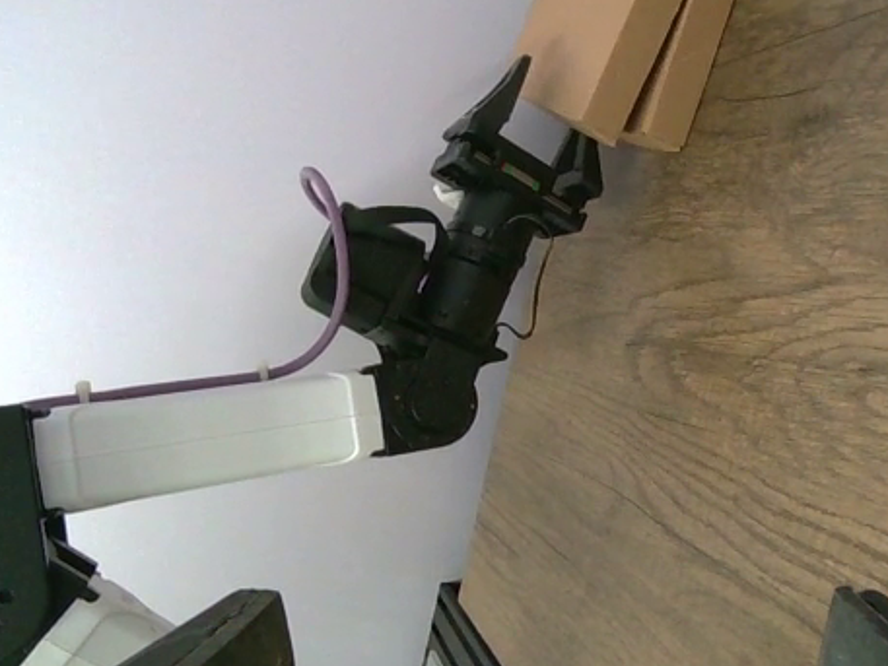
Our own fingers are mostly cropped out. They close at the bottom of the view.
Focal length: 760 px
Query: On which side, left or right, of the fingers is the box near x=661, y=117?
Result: right
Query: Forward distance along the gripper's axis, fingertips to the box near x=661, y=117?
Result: 43.8 cm
